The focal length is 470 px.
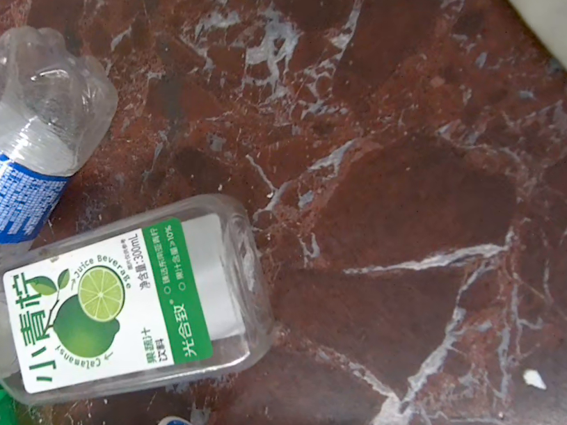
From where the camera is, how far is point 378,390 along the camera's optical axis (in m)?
0.211

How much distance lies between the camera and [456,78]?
203 millimetres

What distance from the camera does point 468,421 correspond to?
20.7cm

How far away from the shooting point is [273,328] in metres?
0.204

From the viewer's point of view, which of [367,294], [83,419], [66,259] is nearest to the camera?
[66,259]

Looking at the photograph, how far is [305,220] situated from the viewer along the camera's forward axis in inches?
8.42

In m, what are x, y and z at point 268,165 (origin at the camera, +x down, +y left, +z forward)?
(-0.020, 0.008, 0.216)

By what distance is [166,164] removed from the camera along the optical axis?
0.223 m

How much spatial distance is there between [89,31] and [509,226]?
207mm

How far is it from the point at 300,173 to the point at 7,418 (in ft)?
0.631

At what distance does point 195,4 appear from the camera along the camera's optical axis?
0.717 ft

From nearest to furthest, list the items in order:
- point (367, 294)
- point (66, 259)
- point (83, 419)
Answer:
point (66, 259) < point (367, 294) < point (83, 419)

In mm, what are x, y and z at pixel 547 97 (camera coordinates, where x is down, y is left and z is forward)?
(-40, -92, 199)

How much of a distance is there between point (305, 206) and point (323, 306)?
1.61 inches

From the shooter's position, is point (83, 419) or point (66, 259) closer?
point (66, 259)

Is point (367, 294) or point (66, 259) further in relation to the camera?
point (367, 294)

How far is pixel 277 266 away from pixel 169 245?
0.055 metres

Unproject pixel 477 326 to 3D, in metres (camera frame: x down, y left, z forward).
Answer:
(0.040, -0.070, 0.205)

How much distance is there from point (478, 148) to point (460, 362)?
77 millimetres

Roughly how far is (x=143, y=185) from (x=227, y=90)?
60 millimetres

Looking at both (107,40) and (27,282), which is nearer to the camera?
(27,282)

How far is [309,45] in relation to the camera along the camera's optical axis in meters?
0.211

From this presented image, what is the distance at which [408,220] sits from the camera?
0.681ft
